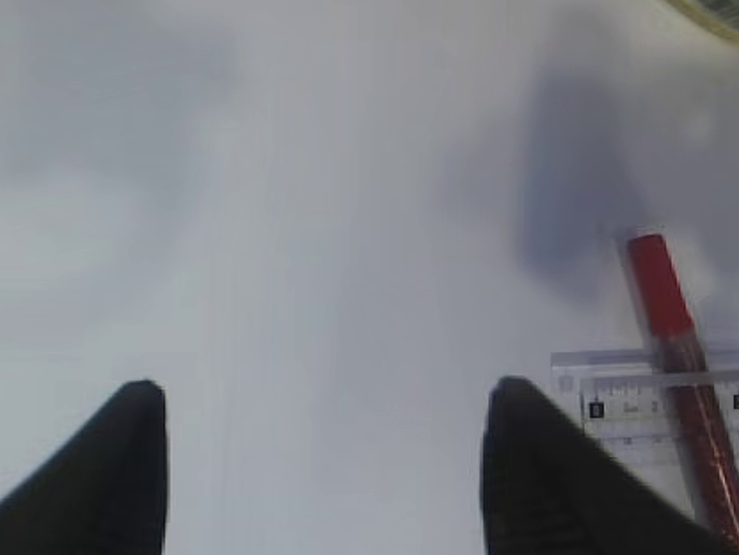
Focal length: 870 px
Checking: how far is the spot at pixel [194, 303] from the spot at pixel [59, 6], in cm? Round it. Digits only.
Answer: 10
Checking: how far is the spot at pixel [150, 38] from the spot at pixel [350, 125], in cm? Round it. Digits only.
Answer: 7
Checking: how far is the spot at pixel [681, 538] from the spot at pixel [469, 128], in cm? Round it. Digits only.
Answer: 22
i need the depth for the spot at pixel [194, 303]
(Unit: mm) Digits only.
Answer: 279
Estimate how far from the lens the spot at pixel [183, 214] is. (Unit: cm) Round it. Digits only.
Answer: 28
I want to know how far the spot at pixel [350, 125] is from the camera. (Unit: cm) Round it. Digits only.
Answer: 29
